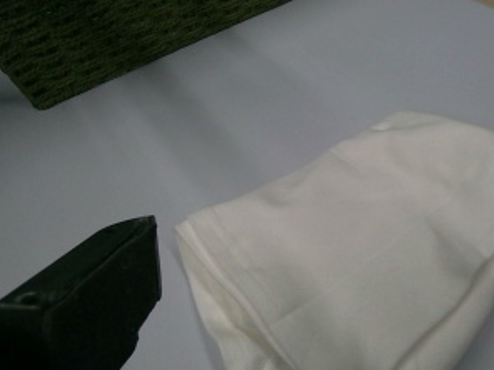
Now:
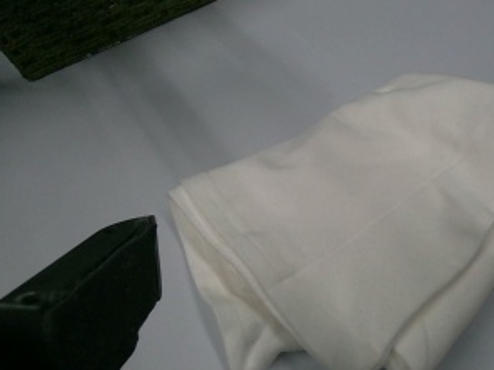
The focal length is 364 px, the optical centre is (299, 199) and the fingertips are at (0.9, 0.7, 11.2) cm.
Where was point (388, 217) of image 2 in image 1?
[383, 255]
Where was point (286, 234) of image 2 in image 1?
[287, 270]
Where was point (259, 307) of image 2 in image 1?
[261, 342]
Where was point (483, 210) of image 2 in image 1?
[472, 251]
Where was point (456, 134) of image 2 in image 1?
[447, 175]
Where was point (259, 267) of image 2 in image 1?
[261, 303]
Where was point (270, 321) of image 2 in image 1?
[271, 356]
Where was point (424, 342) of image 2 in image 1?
out of view
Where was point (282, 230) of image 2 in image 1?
[284, 266]
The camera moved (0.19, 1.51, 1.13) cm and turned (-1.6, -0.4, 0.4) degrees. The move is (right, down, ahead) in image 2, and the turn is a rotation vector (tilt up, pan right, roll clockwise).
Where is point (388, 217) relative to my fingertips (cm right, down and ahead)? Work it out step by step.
In image 1: (383, 255)
Lens distortion: small
Without the rotation = (383, 255) rotated by (1.6, 0.4, -0.4) degrees = (386, 244)
Parallax in y = 244 − 217 = 27 px
Pixels from centre = 244 − 199 = 45 px
Depth = (focal length × move down − pixels from centre × move ahead) / parallax = (364 × 1.51 − 45 × 1.13) / 27 = (549.64 − 50.85) / 27 = 498.79 / 27 = 18.5 cm
Right of the camera = (x − centre x) × depth / focal length = (388 − 299) × 18.5 / 364 = 4.5 cm
Down from the camera = (y − centre y) × depth / focal length = (217 − 199) × 18.5 / 364 = 0.9 cm
Offset = (right, down, depth) − fingertips = (4.5, 0.9, 18.5) − (0.9, 0.7, 11.2) = (3.6, 0.2, 7.3) cm
Would closing now pinch that exact spot? no
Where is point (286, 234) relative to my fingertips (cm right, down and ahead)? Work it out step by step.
In image 1: (287, 270)
Lens distortion: small
Without the rotation = (287, 270) rotated by (1.6, 0.4, -0.4) degrees = (290, 260)
Parallax in y = 260 − 234 = 26 px
Pixels from centre = 260 − 199 = 61 px
Depth = (focal length × move down − pixels from centre × move ahead) / parallax = (364 × 1.51 − 61 × 1.13) / 26 = (549.64 − 68.93) / 26 = 480.71 / 26 = 18.5 cm
Right of the camera = (x − centre x) × depth / focal length = (286 − 299) × 18.5 / 364 = -0.7 cm
Down from the camera = (y − centre y) × depth / focal length = (234 − 199) × 18.5 / 364 = 1.8 cm
Offset = (right, down, depth) − fingertips = (-0.7, 1.8, 18.5) − (0.9, 0.7, 11.2) = (-1.6, 1.1, 7.3) cm
Would closing now pinch that exact spot? no
